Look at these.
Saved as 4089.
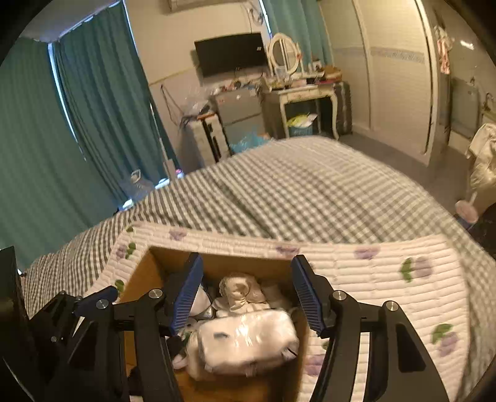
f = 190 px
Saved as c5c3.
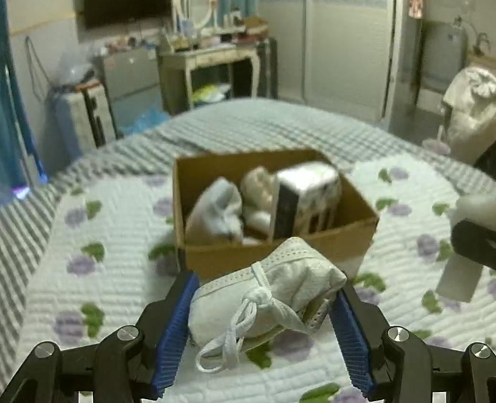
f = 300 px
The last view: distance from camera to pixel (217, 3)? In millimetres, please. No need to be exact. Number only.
2226
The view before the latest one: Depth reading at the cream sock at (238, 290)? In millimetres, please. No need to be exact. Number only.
220
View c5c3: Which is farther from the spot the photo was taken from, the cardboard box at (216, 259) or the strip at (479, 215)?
cardboard box
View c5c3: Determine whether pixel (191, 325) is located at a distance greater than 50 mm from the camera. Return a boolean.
True
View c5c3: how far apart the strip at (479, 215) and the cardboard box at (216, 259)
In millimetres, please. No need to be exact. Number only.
211
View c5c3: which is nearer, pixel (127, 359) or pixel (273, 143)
pixel (127, 359)
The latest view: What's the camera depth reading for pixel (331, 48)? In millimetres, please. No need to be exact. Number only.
2255
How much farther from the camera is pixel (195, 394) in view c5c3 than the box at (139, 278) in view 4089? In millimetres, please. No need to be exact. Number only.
36
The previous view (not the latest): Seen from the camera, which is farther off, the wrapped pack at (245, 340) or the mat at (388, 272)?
mat
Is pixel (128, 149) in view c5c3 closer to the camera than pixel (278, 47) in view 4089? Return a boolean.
True
